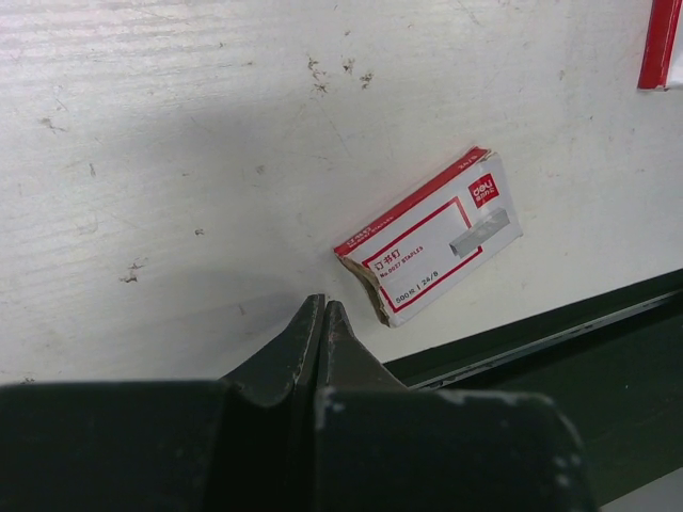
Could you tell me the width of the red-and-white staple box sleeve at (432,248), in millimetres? 39 mm
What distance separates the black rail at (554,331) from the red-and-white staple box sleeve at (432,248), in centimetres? 10.8 cm
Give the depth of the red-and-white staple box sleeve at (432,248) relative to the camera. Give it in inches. 6.1 in
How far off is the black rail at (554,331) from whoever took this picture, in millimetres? 217 mm
